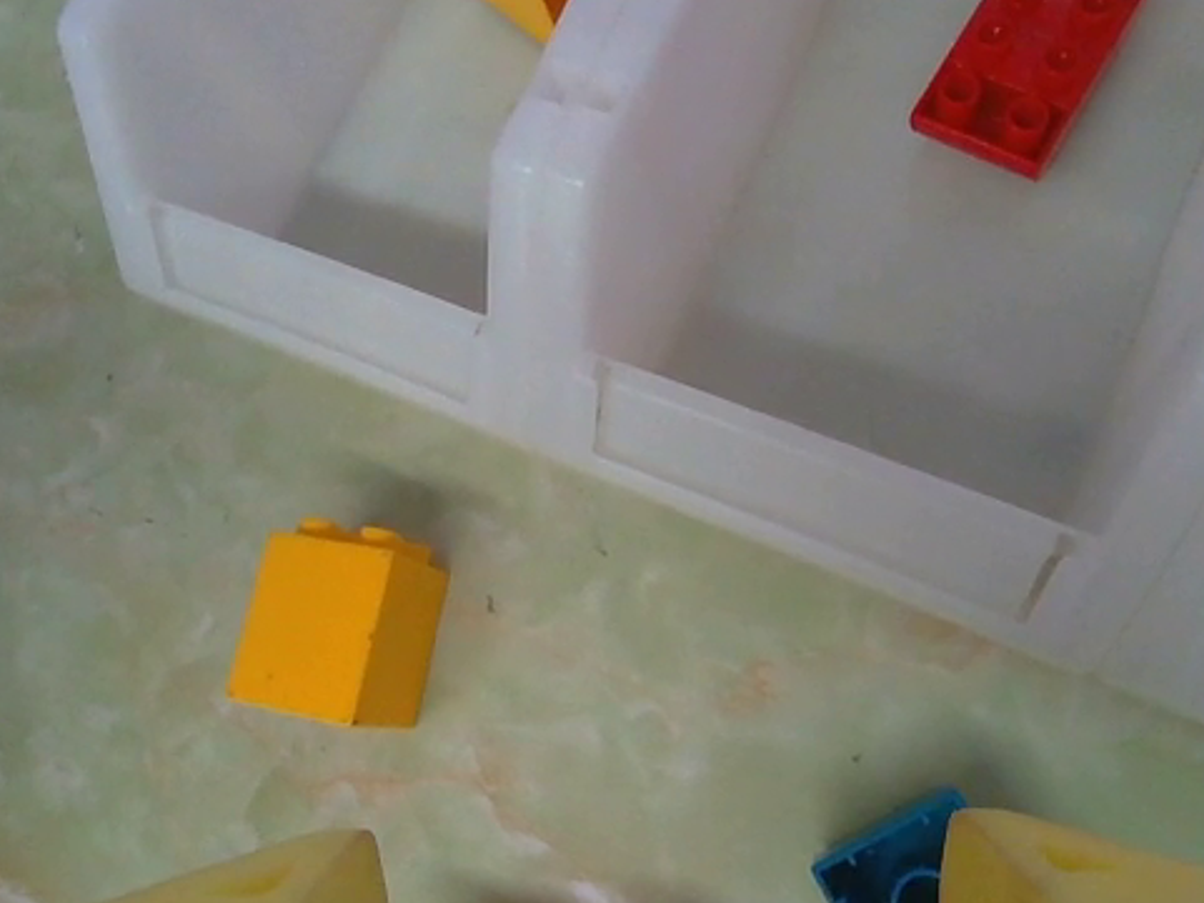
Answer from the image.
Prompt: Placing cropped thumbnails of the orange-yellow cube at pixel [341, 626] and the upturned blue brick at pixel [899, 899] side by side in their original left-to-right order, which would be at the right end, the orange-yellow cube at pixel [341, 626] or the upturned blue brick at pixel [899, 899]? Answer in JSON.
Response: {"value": "the upturned blue brick"}

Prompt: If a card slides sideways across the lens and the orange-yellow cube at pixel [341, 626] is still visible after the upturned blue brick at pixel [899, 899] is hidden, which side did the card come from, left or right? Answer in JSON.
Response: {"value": "right"}

